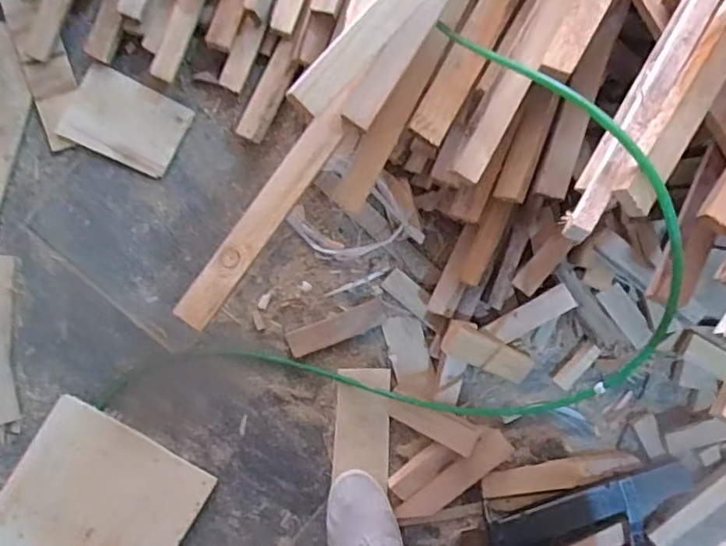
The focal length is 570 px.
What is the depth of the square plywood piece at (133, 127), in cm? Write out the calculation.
Endpoints: (72, 95), (178, 148)
Real size ≈ 17.1 cm
Size in pixels = sqrt((178 - 72)^2 + (148 - 95)^2) = 119 px
Depth = focal length * real size / size in pixels = 570 * 17.1 / 119 = 81.9 cm
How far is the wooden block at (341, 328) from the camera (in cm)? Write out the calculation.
Endpoints: (288, 348), (384, 310)
Real size ≈ 15.1 cm
Size in pixels = sqrt((384 - 288)^2 + (348 - 310)^2) = 103 px
Depth = focal length * real size / size in pixels = 570 * 15.1 / 103 = 83.6 cm
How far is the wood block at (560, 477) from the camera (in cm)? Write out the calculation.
Endpoints: (481, 489), (639, 460)
Real size ≈ 23.6 cm
Size in pixels = sqrt((639 - 481)^2 + (489 - 460)^2) = 161 px
Depth = focal length * real size / size in pixels = 570 * 23.6 / 161 = 83.6 cm
